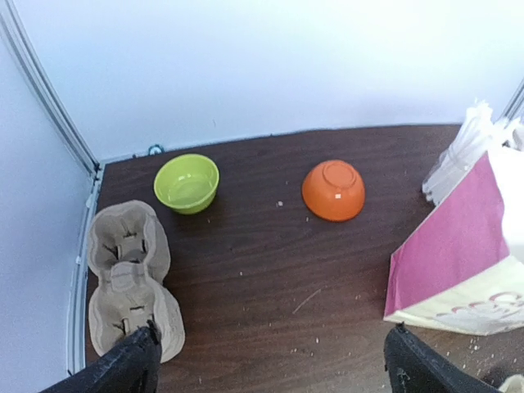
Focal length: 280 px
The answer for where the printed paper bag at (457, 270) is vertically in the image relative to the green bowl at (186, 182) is down.
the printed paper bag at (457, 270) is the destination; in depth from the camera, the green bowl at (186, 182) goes closer
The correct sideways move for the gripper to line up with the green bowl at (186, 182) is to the left.
